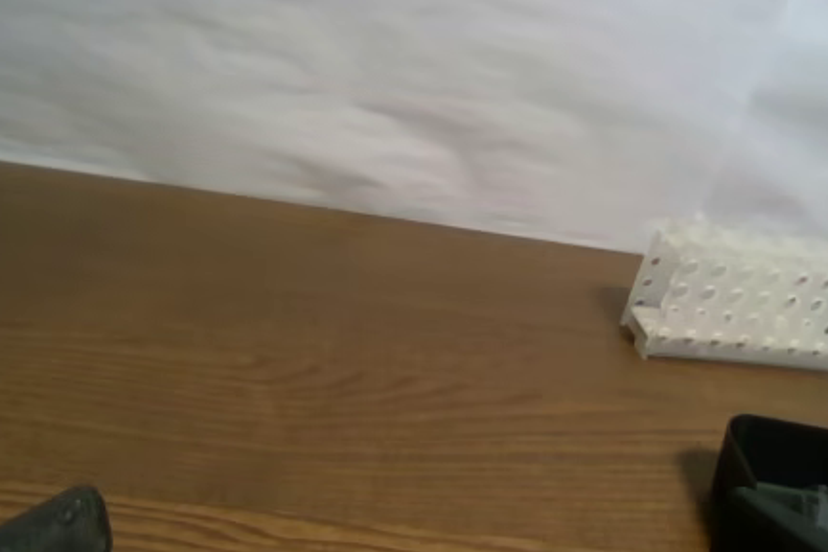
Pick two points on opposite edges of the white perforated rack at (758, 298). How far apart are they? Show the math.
Real span: about 9.8 cm
Edge pixels: (752, 361), (763, 235)
Span in the image = sqrt((763 - 752)^2 + (361 - 235)^2) = 126 px
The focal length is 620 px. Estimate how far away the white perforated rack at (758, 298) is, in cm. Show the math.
Distance from the camera = focal length * real span / span in the image = 620 * 9.8 / 126 = 48.2 cm
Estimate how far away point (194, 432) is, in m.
0.345
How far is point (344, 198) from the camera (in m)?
0.636
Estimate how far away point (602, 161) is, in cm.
60.6
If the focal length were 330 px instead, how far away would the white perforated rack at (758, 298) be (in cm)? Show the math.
Distance from the camera = focal length * real span / span in the image = 330 * 9.8 / 126 = 25.7 cm
